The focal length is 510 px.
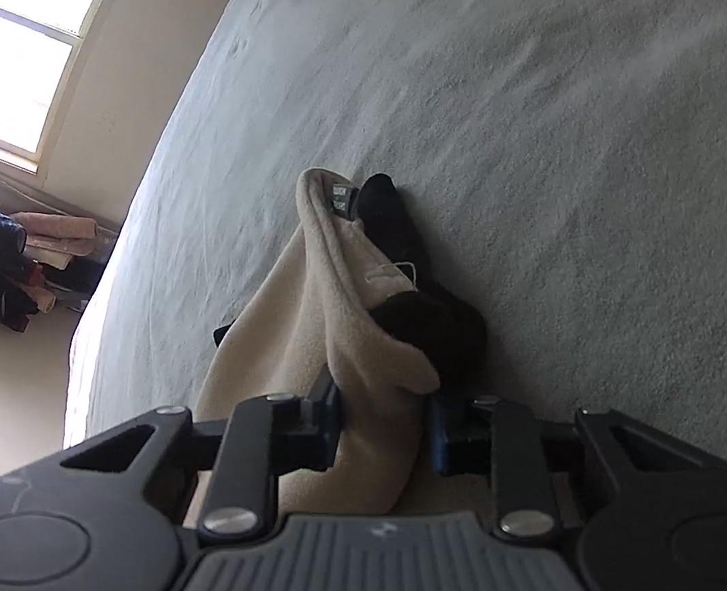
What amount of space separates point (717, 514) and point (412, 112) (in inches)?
9.37

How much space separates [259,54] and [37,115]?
225.5cm

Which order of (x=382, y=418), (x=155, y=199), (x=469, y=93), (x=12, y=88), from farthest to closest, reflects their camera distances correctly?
(x=12, y=88) → (x=155, y=199) → (x=469, y=93) → (x=382, y=418)

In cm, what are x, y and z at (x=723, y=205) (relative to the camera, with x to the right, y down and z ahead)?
(9.8, -2.2, 11.1)

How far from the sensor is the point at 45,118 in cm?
207.1

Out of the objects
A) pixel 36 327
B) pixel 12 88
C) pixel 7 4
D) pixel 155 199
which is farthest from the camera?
pixel 36 327

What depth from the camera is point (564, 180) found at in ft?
0.53

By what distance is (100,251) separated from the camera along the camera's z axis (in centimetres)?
243.0

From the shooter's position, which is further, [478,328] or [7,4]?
[7,4]

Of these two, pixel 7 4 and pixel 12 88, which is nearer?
pixel 7 4

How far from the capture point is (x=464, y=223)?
0.651ft

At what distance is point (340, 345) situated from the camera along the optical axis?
128 mm

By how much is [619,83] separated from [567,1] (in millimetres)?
58

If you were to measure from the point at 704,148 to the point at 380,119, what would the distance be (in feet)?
0.63

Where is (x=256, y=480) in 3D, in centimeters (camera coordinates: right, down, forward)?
(-1.6, 2.8, 7.1)

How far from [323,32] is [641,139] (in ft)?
1.17

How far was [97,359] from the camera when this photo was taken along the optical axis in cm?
110.9

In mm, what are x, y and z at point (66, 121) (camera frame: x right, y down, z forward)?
(-1488, -827, 2091)

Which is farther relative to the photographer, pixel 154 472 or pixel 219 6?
pixel 219 6

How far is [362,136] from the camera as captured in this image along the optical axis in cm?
29.1

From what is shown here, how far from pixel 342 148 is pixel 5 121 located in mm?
2680

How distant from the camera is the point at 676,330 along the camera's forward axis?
11.6 cm

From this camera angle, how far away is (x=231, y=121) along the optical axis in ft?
1.96
